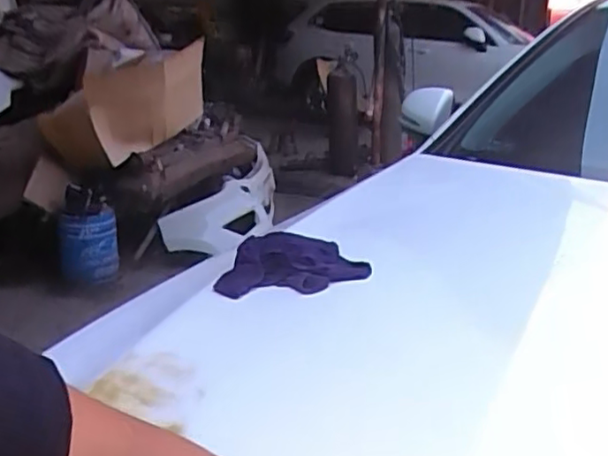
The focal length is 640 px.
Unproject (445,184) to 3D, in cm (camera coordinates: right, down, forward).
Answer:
(27.8, -8.6, 124.1)

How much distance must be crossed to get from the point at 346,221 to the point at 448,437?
0.557 m

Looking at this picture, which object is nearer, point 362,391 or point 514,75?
point 362,391

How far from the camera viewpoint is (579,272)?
1.191 metres

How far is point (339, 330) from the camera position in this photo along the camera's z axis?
53.89 inches

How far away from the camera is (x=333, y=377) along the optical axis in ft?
4.672

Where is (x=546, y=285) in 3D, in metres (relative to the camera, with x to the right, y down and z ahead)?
(0.475, 0.113, 1.237)

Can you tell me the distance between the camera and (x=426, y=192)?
124.6 centimetres

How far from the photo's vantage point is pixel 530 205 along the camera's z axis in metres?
1.203

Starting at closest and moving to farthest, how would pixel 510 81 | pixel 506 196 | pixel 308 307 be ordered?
1. pixel 506 196
2. pixel 308 307
3. pixel 510 81

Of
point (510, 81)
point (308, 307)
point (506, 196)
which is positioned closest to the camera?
point (506, 196)

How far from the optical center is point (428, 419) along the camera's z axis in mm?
1391

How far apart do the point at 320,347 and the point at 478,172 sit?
501 millimetres

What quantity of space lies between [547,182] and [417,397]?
0.536 meters

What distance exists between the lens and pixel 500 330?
1301 mm

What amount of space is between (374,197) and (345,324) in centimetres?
28.1

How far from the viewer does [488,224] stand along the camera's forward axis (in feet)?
4.016

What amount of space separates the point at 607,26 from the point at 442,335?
40.34 inches

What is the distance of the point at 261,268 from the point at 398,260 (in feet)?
1.525

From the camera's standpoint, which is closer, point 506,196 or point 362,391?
point 506,196

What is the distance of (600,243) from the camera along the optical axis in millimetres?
1159

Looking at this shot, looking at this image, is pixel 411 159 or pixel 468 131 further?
pixel 468 131

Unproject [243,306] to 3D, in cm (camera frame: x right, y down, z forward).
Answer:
(-13.0, 16.9, 137.6)
